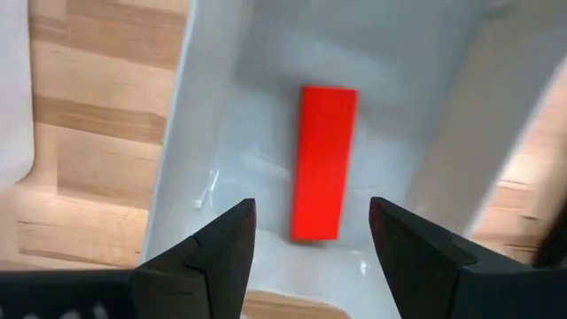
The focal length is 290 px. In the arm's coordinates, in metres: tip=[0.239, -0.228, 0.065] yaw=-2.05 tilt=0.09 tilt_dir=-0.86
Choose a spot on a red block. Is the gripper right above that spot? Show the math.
Red block: pixel (323, 159)
Going straight down, the gripper lands at: (304, 164)
Error right in the picture ≈ 0.011 m
Error up in the picture ≈ 0.003 m
Picture right, in the arm's axes = (cos(yaw), sin(yaw)) = (cos(-2.05), sin(-2.05)) = (-0.461, -0.887)
Picture up, in the arm's axes = (-sin(yaw), cos(yaw)) = (0.887, -0.461)
Move = error right × picture right + error up × picture up = 0.011 × (-0.461, -0.887) + 0.003 × (0.887, -0.461) = (-0.002, -0.011) m
Target = tip + move = (0.239, -0.228) + (-0.002, -0.011) = (0.237, -0.239) m
Distance to move = √((-0.002)² + (-0.011)²) = 0.011 m
Lined up (within 0.02 m)? 0.011 < 0.02, so yes
